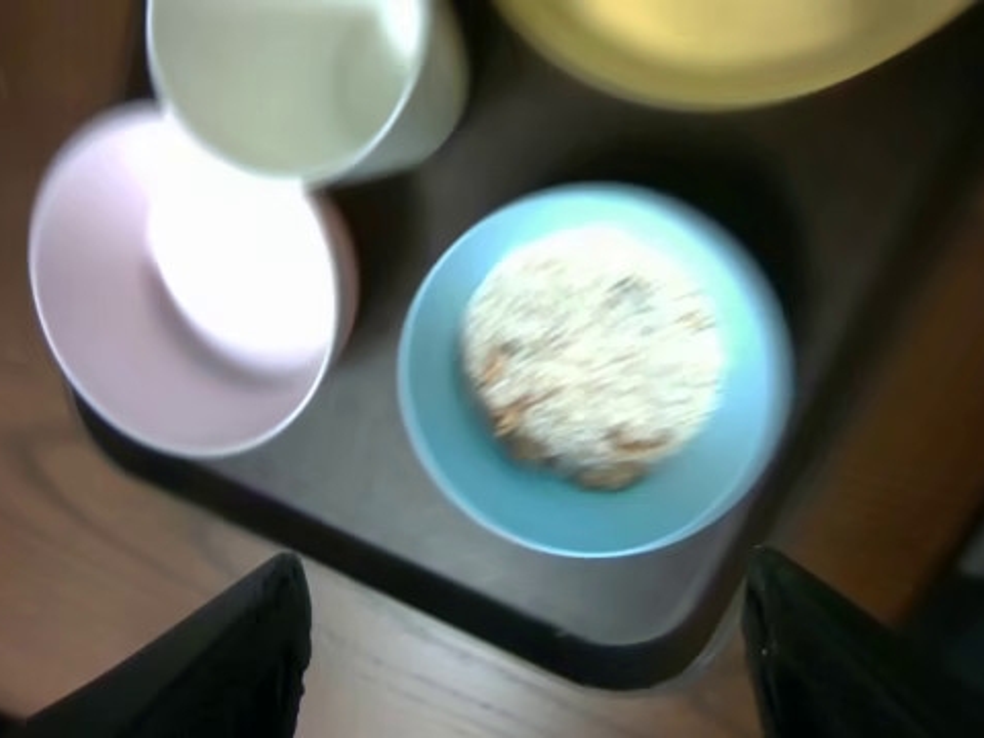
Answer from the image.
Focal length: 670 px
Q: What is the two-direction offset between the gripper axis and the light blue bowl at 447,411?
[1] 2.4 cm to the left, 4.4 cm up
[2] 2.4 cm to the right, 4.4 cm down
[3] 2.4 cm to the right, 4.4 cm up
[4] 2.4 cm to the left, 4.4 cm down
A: 4
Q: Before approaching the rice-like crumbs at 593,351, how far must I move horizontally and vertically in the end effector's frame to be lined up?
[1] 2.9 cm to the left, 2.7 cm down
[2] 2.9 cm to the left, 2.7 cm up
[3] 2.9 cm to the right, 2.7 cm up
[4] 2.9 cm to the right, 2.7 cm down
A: 4
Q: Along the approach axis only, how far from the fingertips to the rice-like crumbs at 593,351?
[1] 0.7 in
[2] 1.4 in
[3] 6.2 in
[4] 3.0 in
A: 3
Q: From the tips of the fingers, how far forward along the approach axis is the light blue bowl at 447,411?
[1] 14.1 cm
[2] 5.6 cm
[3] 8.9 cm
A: 1
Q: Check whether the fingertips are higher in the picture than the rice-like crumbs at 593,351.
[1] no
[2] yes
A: 1
